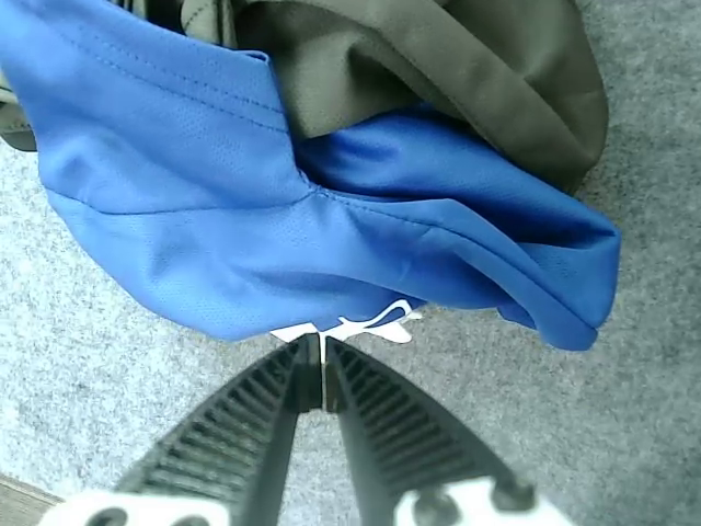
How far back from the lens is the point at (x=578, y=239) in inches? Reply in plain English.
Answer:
Roughly 7.3 in from the viewpoint.
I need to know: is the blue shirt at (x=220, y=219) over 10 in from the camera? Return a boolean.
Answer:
false
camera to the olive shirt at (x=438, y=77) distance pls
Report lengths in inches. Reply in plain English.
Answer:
It's 6.1 in away.
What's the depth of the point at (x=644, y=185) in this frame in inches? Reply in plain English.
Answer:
9.2 in from the camera.
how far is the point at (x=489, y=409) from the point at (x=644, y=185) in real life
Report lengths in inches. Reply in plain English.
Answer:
roughly 5.2 in
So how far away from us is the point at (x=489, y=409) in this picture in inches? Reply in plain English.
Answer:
It's about 10.2 in away.
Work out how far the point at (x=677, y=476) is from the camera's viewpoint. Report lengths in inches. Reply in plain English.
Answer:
Roughly 9.7 in.
